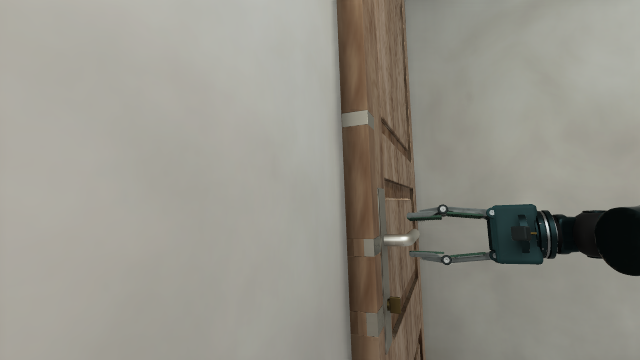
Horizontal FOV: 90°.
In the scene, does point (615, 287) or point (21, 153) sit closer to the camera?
point (21, 153)

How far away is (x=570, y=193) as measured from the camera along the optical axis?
4.113 feet

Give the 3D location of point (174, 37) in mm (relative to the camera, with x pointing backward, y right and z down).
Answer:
(-210, -95, -93)

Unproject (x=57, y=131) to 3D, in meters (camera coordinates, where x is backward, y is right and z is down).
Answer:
(-0.143, -0.116, -0.021)

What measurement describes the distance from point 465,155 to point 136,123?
1424mm

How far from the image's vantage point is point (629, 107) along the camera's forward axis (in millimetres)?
1203

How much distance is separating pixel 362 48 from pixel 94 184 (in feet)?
1.581

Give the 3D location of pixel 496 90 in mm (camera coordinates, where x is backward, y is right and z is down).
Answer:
(-1370, 749, -380)

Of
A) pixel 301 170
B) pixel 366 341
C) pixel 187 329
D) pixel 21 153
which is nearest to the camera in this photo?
pixel 21 153

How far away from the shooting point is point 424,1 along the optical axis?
1503mm

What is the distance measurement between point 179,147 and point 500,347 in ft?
5.056

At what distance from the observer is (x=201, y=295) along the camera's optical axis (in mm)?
218

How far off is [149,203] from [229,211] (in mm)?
73

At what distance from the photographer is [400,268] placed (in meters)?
0.850

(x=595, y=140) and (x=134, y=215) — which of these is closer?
(x=134, y=215)

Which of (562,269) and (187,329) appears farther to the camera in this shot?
(562,269)

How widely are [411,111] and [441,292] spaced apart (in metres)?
0.817

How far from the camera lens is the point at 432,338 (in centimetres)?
140.3

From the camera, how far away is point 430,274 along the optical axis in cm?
142.2

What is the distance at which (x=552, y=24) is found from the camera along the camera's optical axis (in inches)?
51.57

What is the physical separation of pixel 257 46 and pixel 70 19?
17.4 centimetres

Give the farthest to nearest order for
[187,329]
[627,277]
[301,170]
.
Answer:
[627,277]
[301,170]
[187,329]

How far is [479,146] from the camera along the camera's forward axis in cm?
138.1
